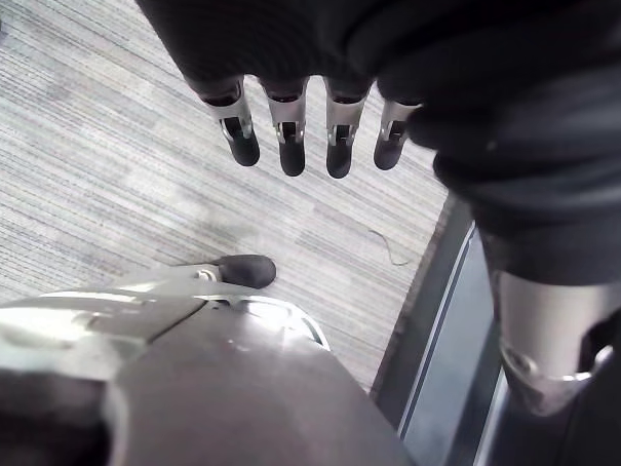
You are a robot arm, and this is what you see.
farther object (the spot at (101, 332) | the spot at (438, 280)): The spot at (438, 280).
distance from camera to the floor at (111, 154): 21.1 inches.
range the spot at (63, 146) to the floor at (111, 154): 2.7 inches.
